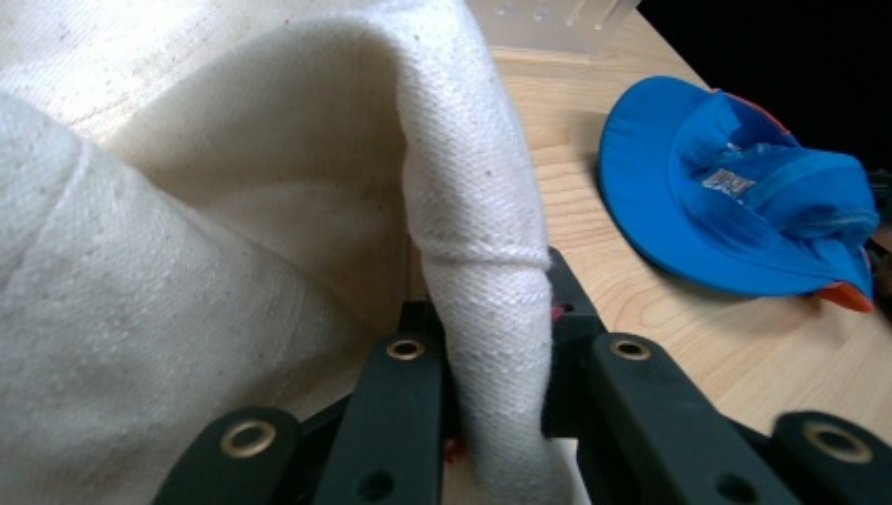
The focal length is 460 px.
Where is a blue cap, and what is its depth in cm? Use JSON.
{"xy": [741, 207], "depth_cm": 27.6}
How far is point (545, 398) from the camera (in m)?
0.078
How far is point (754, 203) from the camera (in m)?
0.281
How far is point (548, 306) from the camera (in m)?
0.077
